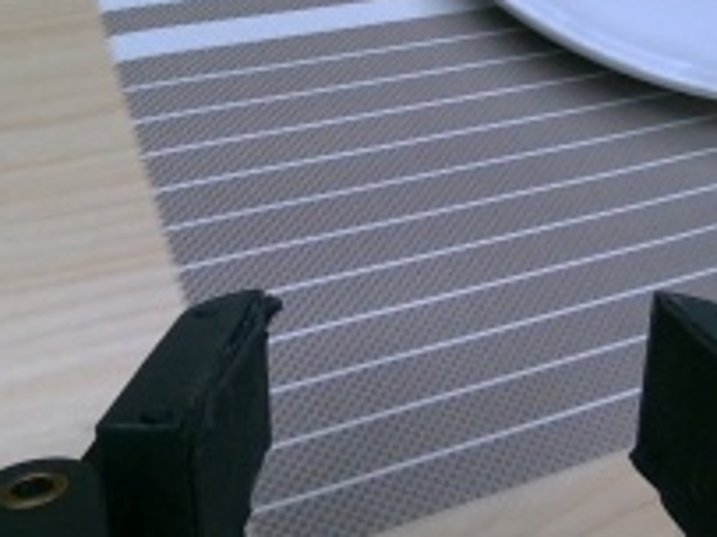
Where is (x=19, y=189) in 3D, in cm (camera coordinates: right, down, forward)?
(-8.6, -2.0, 20.0)

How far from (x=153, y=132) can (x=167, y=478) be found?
157 mm

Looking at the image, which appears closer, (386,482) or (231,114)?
(386,482)

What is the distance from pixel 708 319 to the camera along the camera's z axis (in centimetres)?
9.1

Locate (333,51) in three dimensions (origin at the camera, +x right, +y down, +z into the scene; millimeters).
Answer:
(-7, -66, 238)

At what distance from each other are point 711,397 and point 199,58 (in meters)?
0.19

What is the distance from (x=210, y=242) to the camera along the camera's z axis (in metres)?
0.20

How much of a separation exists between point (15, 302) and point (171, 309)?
3.6cm

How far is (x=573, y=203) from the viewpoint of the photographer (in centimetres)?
21.2

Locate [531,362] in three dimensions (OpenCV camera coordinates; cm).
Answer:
(4.2, 2.3, 18.3)

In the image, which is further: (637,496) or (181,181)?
(181,181)

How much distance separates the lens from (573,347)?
0.19 metres

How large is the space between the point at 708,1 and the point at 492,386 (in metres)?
0.17

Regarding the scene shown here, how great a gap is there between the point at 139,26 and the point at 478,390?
5.92 inches

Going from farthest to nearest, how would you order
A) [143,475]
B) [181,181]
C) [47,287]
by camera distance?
1. [181,181]
2. [47,287]
3. [143,475]

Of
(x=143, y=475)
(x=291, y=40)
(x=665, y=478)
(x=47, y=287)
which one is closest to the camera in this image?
(x=143, y=475)

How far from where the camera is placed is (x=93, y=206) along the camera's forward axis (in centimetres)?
19.8

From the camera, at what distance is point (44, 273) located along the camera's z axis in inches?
7.33

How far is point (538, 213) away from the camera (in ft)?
0.69

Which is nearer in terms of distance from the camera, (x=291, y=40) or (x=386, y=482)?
(x=386, y=482)

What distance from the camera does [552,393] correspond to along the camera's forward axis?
0.18m

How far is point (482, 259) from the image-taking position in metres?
0.20

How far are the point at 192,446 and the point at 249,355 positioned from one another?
2.0 cm
